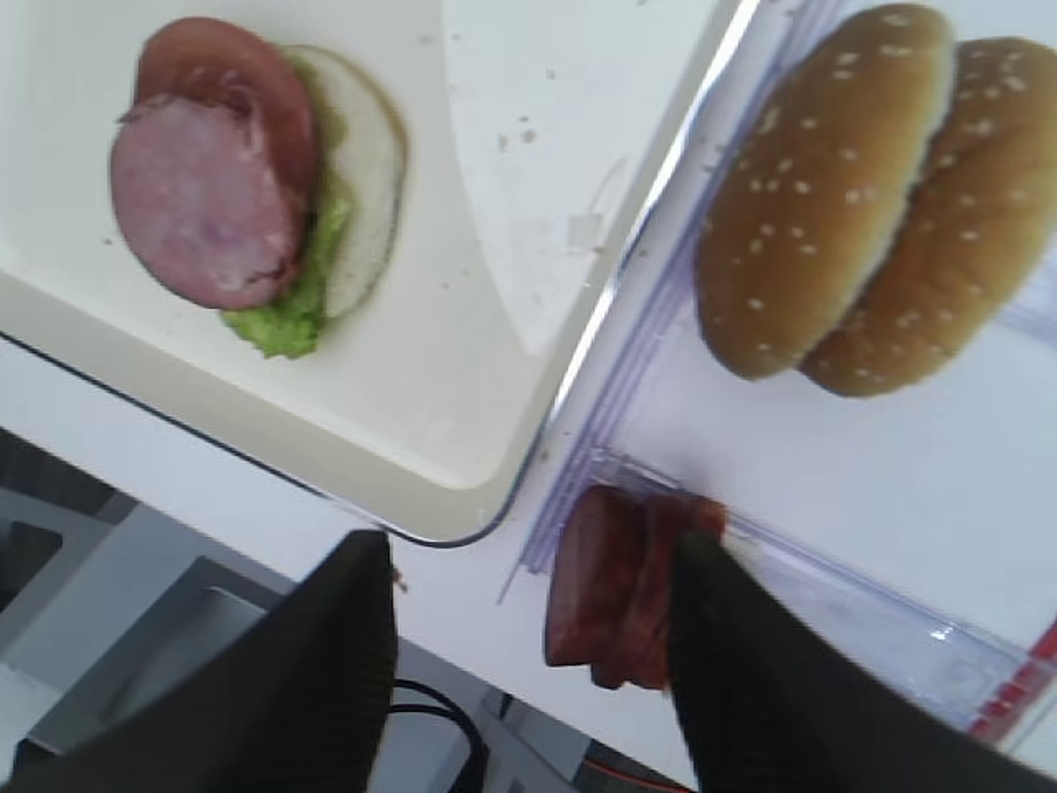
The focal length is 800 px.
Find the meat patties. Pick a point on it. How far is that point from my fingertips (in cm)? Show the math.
Where the fingertips would meet: at (531, 594), depth ≈ 11.9 cm
Meat patties: at (620, 582), depth ≈ 23.5 cm
Ahead = object depth − fingertip depth = 23.5 − 11.9 = 11.6 cm
Right of the fingertips ≈ 2.6 cm
Down from the fingertips ≈ 2.8 cm
Total distance = √(ahead² + right² + down²) = √(11.6² + 2.6² + 2.8²) = 12.2 cm
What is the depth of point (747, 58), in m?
0.234
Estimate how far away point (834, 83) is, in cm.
16.3
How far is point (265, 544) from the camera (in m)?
0.329
